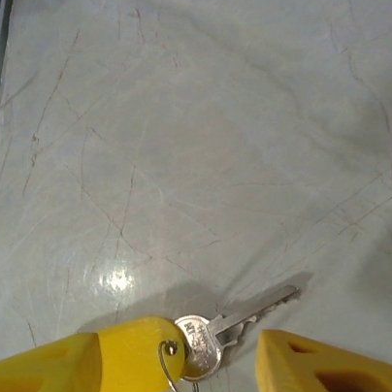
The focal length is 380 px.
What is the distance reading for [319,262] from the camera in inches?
4.20

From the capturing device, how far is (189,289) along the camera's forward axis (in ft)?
0.378

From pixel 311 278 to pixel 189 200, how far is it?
4.4 cm

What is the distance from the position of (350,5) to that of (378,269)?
86 mm

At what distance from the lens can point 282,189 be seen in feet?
0.382

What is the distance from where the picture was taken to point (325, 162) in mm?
115

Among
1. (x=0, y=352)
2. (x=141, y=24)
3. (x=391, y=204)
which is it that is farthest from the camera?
(x=141, y=24)

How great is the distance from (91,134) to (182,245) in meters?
0.059

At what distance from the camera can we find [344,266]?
10.4 centimetres

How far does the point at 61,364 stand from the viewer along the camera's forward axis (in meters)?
0.072

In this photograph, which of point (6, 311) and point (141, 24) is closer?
point (6, 311)

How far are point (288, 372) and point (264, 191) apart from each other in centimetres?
5.7

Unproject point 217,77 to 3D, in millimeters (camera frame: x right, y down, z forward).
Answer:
(8, -42, 136)

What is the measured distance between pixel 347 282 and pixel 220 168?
5.1cm

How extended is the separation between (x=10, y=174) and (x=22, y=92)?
3.9 centimetres

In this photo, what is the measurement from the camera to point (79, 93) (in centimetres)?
15.5

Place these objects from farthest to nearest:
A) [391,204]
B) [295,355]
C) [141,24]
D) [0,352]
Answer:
[141,24]
[0,352]
[391,204]
[295,355]

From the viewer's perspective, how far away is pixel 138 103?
144 millimetres

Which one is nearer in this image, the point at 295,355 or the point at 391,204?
the point at 295,355

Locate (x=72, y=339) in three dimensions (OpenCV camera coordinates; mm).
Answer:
(-28, 32, 83)

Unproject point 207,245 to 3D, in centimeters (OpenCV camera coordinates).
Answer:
(0.4, 1.6, 11.8)

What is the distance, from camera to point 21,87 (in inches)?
6.61
